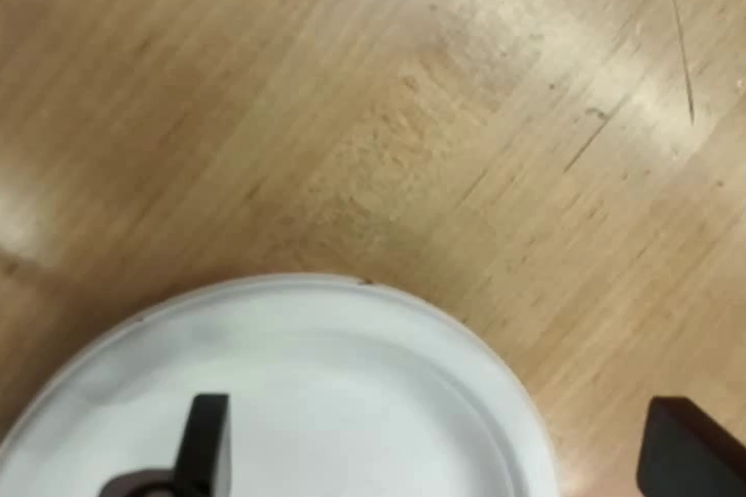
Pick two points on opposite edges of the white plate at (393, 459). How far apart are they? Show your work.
Actual size ≈ 12.5 cm
Edges: (60, 371), (556, 482)
Size in pixels = √((556 − 60)² + (482 − 371)²) = 508 px
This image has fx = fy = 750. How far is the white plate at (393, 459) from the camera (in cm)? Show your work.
Depth = focal length × actual size ÷ size in pixels = 750 × 12.5 ÷ 508 = 18.5 cm
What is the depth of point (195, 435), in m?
0.14
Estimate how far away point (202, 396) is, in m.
0.15
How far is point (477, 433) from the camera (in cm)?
19.2
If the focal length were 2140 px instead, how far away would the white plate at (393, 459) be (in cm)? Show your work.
Depth = focal length × actual size ÷ size in pixels = 2140 × 12.5 ÷ 508 = 52.7 cm
